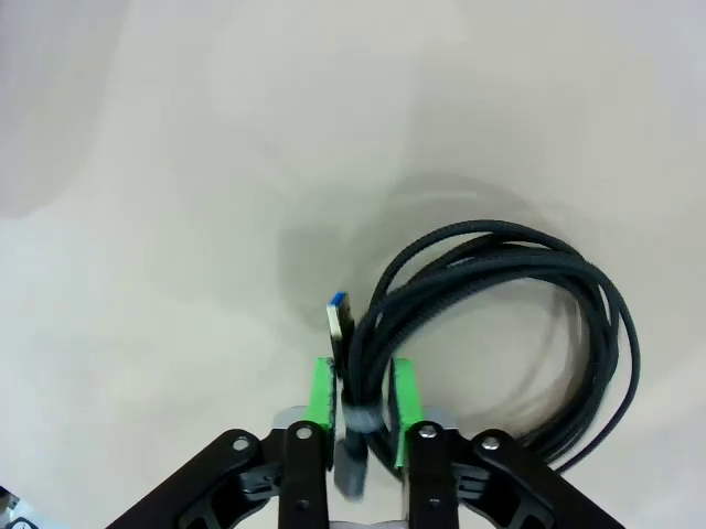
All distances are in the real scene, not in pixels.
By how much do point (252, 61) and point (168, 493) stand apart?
0.484ft

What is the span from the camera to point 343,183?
0.495 ft

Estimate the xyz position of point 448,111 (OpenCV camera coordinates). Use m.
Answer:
(0.036, -0.061, 0.139)

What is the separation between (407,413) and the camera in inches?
4.26

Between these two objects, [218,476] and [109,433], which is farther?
[109,433]

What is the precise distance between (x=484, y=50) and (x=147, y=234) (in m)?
0.16

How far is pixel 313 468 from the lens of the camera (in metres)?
0.09

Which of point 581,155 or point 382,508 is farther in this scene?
point 382,508

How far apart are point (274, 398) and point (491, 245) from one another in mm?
123

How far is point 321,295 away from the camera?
0.17m

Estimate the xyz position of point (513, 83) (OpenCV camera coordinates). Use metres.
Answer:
(0.062, -0.073, 0.134)

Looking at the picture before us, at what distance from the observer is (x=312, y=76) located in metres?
0.14

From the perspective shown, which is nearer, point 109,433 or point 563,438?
point 563,438

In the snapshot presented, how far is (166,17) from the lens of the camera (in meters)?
0.13

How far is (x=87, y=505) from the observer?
0.24m

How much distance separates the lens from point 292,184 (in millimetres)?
152

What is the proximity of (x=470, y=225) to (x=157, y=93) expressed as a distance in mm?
140

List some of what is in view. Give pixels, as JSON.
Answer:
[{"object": "thin black braided cable", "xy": [366, 335]}]
